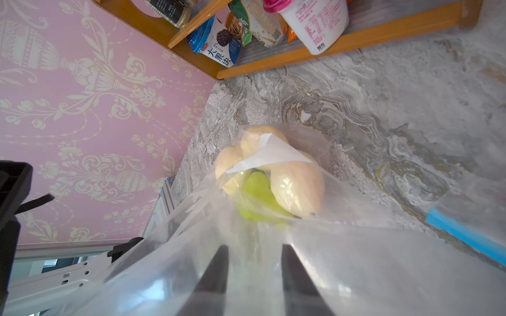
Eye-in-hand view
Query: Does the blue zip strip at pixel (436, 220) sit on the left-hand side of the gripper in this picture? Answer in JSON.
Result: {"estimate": false}
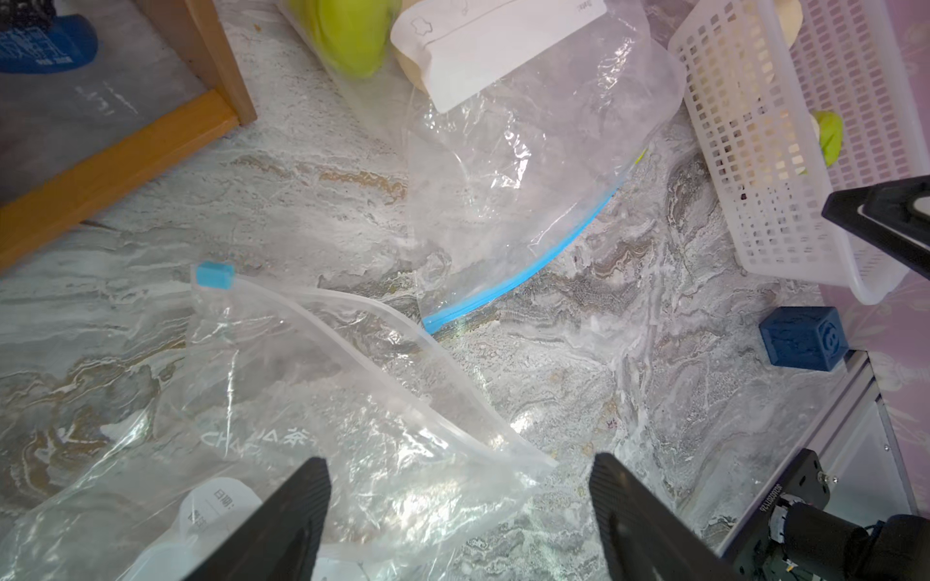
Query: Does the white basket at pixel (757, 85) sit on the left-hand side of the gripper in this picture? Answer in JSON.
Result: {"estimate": false}
